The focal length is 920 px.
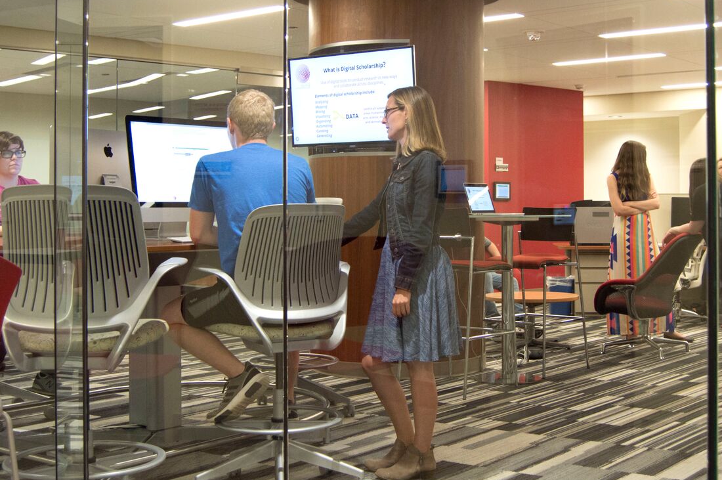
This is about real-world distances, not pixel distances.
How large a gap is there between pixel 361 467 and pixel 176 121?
1410mm

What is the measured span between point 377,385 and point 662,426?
1011mm

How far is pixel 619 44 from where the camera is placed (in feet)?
8.51

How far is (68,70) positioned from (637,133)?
66.8 inches

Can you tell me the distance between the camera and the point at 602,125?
8.23 feet

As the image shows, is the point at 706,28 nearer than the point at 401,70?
Yes

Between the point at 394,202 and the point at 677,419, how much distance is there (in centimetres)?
109

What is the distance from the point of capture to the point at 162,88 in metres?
2.57

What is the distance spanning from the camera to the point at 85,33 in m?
2.68

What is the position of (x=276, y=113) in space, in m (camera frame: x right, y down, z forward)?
(-0.22, -0.33, 2.39)

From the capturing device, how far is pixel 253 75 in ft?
7.89

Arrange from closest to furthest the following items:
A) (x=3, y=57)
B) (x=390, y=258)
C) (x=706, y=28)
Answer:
(x=706, y=28)
(x=390, y=258)
(x=3, y=57)

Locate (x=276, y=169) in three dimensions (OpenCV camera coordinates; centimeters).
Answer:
(-22, -19, 245)

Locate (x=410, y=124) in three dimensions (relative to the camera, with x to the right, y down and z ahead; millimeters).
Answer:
(160, -372, 2942)

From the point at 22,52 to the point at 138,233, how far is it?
1.41 meters

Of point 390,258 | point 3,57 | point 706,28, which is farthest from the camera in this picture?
point 3,57

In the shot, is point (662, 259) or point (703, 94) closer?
point (703, 94)

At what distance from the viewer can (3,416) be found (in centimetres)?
253

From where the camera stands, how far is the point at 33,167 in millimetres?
3472

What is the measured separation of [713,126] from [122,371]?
1.72 meters

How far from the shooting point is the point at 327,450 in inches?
123

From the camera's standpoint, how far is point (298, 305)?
279 cm
